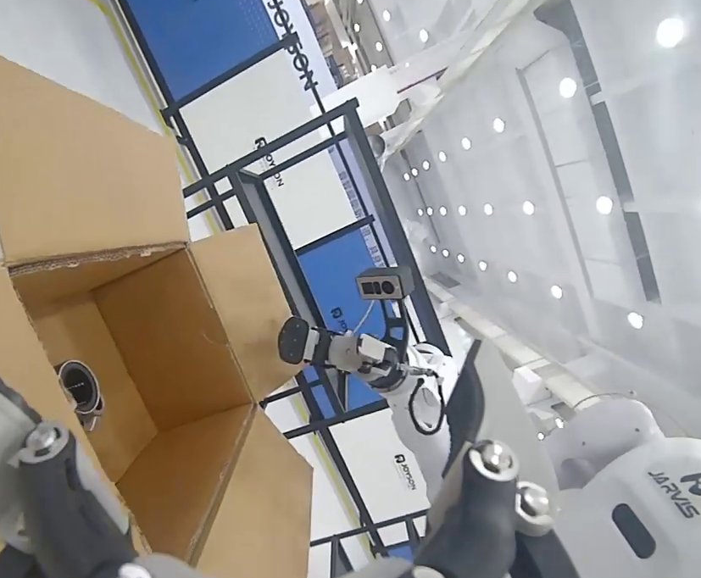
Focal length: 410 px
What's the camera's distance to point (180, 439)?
455 mm
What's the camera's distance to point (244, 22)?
2893 mm
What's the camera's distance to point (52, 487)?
61 mm
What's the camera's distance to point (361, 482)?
3525 mm
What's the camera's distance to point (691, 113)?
4145 mm
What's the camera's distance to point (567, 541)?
477 mm
